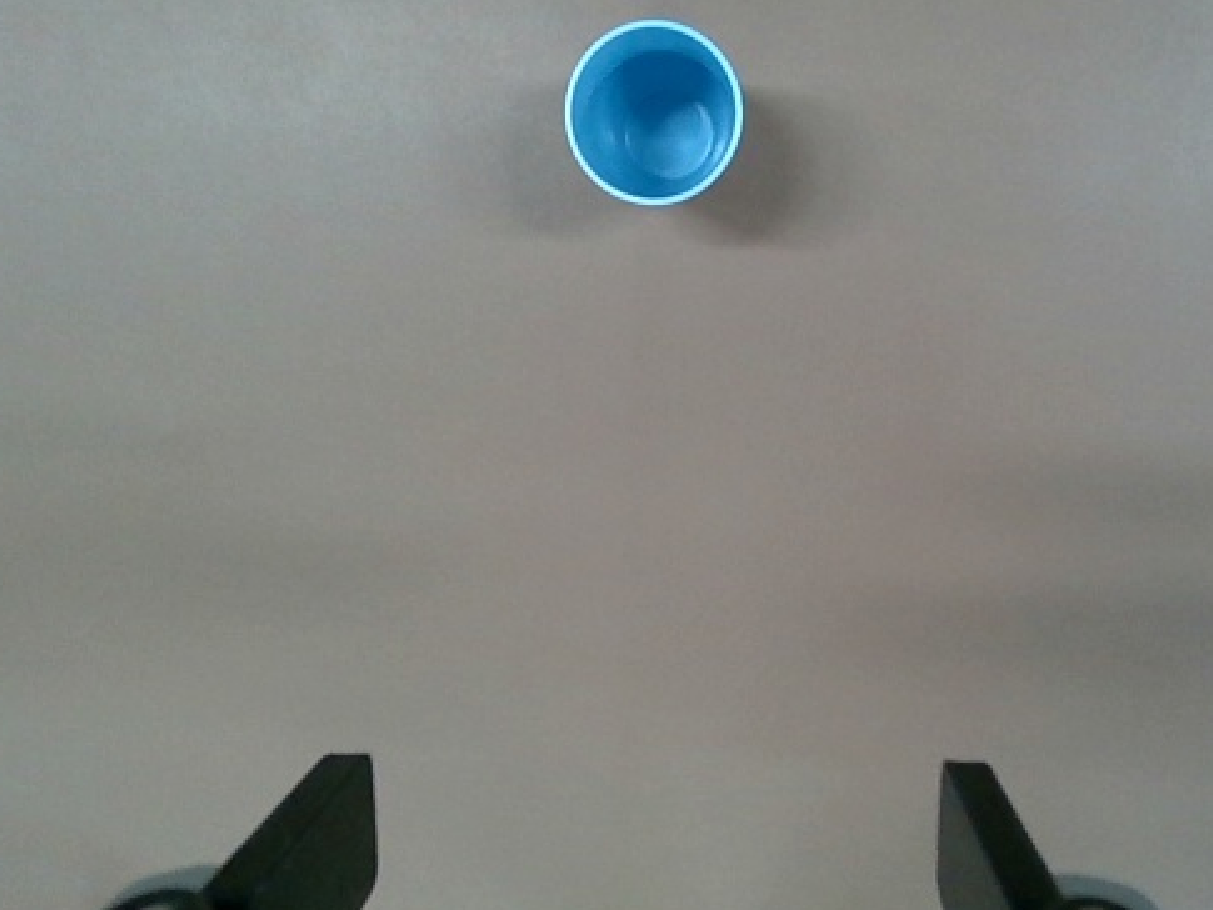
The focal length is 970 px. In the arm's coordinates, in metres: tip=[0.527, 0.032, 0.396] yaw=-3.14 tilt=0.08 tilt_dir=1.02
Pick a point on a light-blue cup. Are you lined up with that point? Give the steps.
Light-blue cup: at (654, 93)
Spot straight below the gripper: (733, 403)
Gap right in the image ~ -0.041 m
Gap up in the image ~ 0.170 m
Image right, in the arm's axes = (cos(yaw), sin(yaw)) = (cos(-3.14), sin(-3.14)) = (-1.000, -0.002)
Image up, in the arm's axes = (-sin(yaw), cos(yaw)) = (0.002, -1.000)
Move = gap right * image right + gap up * image up = -0.041 * (-1.000, -0.002) + 0.170 * (0.002, -1.000) = (0.041, -0.170) m
Goal = tip + move = (0.527, 0.032) + (0.041, -0.170) = (0.568, -0.138) m
Distance to move = sqrt(0.041**2 + (-0.170)**2) = 0.175 m
Lined up (within 0.02 m)? 0.175 >= 0.02, so no
